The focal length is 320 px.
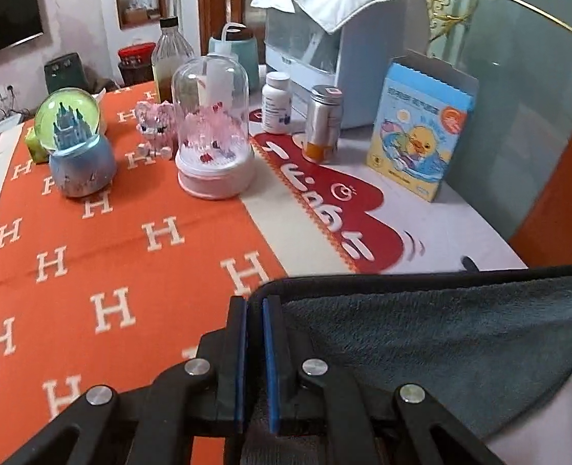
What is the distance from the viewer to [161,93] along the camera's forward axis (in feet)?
1.57

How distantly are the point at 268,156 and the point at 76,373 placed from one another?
15.59 inches

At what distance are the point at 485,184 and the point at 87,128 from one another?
696 millimetres

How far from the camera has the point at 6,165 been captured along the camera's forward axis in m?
0.43

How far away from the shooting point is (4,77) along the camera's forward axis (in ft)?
3.76

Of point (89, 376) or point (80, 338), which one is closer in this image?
point (89, 376)

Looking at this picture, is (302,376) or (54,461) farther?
(302,376)

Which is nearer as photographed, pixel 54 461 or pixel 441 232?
pixel 54 461

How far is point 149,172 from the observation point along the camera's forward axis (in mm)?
434

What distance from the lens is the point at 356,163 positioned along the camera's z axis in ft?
1.62

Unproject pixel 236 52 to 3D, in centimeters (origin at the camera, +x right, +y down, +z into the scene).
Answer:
(-8.9, -35.7, 54.7)

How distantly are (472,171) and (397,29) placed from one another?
32.4 cm

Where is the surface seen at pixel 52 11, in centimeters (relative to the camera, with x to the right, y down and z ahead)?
(-128.5, -127.9, 108.1)

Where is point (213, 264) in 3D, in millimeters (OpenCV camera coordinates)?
(-79, 35, 335)

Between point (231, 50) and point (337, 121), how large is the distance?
0.28 meters

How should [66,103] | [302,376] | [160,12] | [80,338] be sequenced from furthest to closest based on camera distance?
[160,12] → [66,103] → [80,338] → [302,376]

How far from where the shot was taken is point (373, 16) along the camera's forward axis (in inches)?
14.94

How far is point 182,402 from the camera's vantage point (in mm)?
63

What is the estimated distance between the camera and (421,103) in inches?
14.57

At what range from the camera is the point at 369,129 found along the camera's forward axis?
1.900 ft

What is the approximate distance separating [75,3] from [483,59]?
1.96 m

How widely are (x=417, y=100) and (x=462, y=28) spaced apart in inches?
12.93

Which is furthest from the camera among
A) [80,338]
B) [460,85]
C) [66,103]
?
[460,85]
